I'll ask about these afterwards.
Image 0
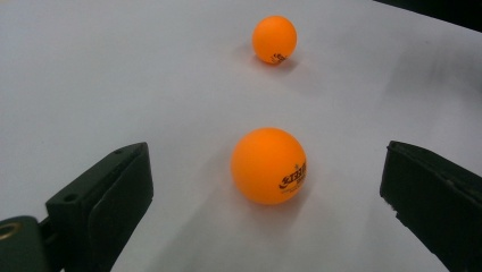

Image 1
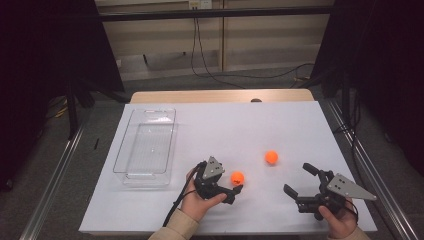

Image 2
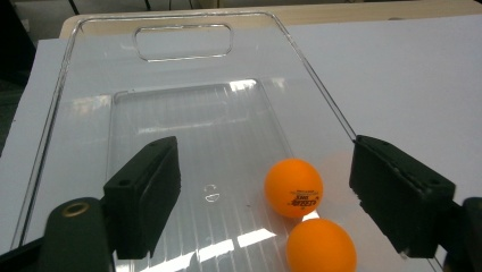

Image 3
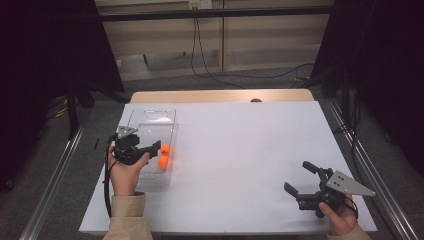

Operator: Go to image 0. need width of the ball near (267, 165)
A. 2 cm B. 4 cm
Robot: B. 4 cm
